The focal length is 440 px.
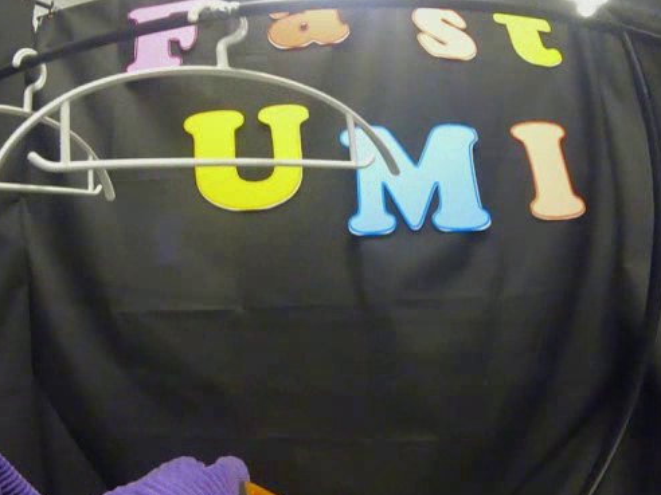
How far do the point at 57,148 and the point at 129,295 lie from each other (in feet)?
1.700

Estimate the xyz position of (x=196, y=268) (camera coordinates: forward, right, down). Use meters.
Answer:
(1.001, -0.321, 0.057)

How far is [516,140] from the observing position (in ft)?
3.415

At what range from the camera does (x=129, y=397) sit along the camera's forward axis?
960 millimetres

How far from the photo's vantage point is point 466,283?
1005 millimetres

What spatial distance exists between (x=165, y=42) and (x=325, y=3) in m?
0.940

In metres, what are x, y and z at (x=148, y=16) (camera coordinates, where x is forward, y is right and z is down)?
(1.045, -0.488, -0.816)

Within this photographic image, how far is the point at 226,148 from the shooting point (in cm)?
105.5

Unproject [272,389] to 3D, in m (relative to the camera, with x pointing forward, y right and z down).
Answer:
(0.971, -0.130, 0.385)

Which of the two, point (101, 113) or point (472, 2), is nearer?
point (472, 2)

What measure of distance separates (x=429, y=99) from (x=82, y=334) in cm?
115.7

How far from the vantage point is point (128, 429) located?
950 millimetres

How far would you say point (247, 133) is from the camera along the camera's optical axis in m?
1.047

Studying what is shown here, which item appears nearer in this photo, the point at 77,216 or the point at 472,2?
the point at 472,2

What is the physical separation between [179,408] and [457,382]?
700mm

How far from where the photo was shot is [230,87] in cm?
105.7

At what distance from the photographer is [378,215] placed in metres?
1.023

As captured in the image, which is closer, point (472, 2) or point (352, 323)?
point (472, 2)

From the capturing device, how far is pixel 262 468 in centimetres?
94.5

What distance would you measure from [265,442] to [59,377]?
605 millimetres

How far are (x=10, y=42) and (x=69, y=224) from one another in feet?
2.424
